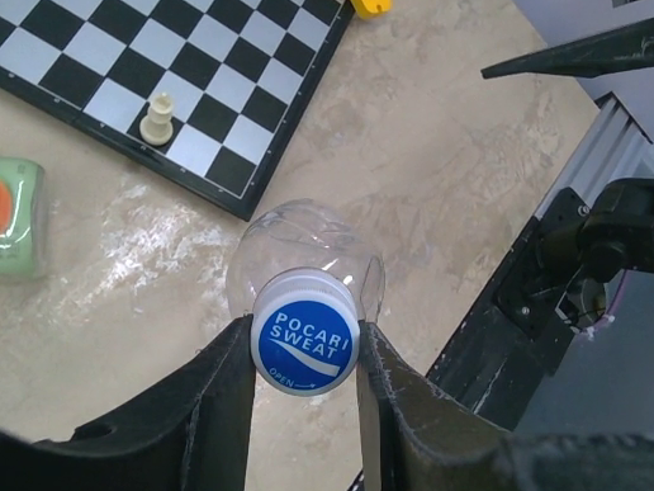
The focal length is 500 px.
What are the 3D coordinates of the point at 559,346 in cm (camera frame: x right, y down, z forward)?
(26.4, 11.5, 55.5)

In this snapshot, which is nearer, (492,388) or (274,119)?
(274,119)

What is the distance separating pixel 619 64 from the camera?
23.8 cm

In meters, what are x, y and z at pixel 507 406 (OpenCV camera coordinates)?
(0.188, 0.167, 0.509)

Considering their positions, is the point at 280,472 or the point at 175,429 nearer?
the point at 175,429

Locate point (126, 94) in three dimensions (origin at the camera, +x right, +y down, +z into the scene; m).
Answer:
(-0.166, -0.124, 0.407)

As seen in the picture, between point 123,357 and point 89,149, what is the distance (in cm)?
17.2

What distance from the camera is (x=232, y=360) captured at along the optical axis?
0.111 m

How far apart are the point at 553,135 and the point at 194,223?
1.574 feet

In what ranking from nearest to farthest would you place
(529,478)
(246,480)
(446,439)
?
(529,478)
(446,439)
(246,480)

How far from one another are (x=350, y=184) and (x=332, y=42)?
0.484 ft

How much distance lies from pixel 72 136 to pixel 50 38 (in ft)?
0.255

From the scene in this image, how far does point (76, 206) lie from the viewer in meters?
0.394

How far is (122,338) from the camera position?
387 millimetres

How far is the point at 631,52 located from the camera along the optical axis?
231 mm

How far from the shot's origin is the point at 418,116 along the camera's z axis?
0.556 m

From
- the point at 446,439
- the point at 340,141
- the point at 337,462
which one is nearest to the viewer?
the point at 446,439

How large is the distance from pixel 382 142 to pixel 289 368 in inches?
16.70

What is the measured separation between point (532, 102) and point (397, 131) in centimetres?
22.5

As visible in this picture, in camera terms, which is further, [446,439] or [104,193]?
[104,193]

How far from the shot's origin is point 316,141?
19.49 inches

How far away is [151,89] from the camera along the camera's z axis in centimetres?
41.7

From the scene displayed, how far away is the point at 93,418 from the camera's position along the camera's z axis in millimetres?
368
